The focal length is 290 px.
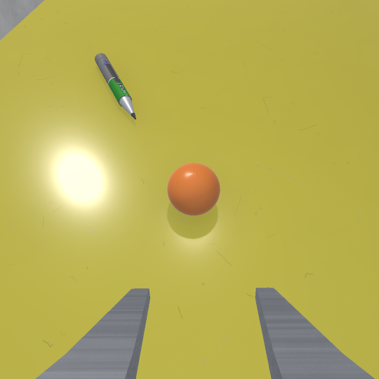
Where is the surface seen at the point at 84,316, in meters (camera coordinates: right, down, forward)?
(-0.068, 0.082, 0.192)

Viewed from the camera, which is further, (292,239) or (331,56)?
(331,56)

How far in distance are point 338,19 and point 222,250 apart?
14.87 inches

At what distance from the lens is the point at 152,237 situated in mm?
222

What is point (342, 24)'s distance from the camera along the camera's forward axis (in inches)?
15.46

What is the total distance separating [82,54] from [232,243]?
0.28 meters

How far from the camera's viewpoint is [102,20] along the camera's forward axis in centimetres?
38.8

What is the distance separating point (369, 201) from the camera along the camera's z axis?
0.24 m

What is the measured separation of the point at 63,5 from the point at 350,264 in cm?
46.5

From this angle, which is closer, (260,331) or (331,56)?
(260,331)

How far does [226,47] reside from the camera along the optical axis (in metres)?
0.36

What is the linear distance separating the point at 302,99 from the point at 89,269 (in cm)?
26.3

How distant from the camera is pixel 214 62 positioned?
34.2 cm

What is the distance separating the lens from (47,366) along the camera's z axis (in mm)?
177

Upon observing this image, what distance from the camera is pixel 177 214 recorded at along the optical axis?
0.23m

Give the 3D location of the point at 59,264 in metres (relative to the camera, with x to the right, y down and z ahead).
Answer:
(-0.092, 0.053, 0.211)
